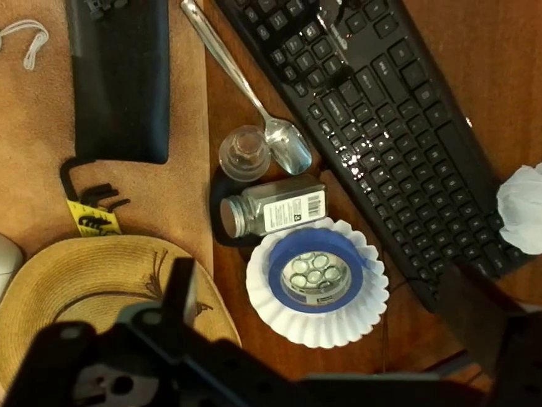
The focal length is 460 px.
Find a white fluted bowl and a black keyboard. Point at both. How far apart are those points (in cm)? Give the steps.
White fluted bowl: pixel (316, 332), depth: about 55.3 cm
Black keyboard: pixel (388, 125), depth: about 45.8 cm
Difference in the image plane: about 23.7 cm
Depth difference = 55.3 - 45.8 = 9.5 cm
Straight-line distance = sqrt(difference in the image plane^2 + depth difference^2) = sqrt(23.7^2 + 9.5^2) = 25.5 cm
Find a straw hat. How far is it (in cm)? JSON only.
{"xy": [95, 255], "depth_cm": 53.0}
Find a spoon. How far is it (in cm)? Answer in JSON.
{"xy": [288, 146], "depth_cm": 47.7}
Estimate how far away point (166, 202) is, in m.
0.54
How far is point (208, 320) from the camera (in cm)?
58.4
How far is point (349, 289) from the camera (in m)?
0.53
